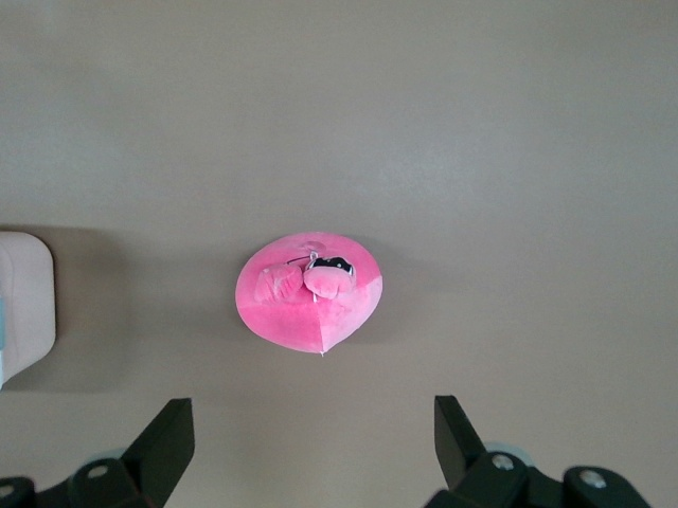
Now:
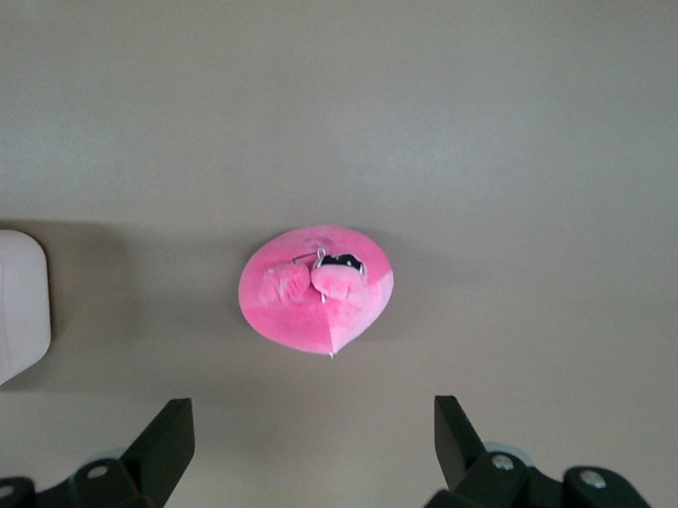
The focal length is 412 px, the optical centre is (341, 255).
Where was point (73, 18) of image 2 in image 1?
[87, 37]
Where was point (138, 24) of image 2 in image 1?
[147, 43]
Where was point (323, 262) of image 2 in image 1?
[315, 264]
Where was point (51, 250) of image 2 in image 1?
[58, 252]
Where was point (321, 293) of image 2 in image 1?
[313, 293]
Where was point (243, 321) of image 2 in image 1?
[239, 322]
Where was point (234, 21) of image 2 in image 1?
[237, 41]
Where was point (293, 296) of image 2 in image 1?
[287, 295]
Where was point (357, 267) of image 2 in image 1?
[347, 269]
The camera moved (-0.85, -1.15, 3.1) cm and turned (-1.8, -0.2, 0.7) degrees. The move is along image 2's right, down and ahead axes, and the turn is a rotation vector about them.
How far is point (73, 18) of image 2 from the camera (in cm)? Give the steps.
In image 1: (87, 37)
Lens distortion: small
Without the rotation = (87, 37) rotated by (1.8, 0.2, -0.7) degrees = (82, 24)
Disparity in x = 82 − 73 = 9 px, too small to triangulate
Depth ≈ 53.1 cm
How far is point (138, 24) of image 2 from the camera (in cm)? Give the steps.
In image 1: (147, 43)
Lens distortion: small
Without the rotation = (147, 43) rotated by (1.8, 0.2, -0.7) degrees = (143, 29)
Disparity in x = 143 − 138 = 5 px, too small to triangulate
Depth ≈ 53.1 cm
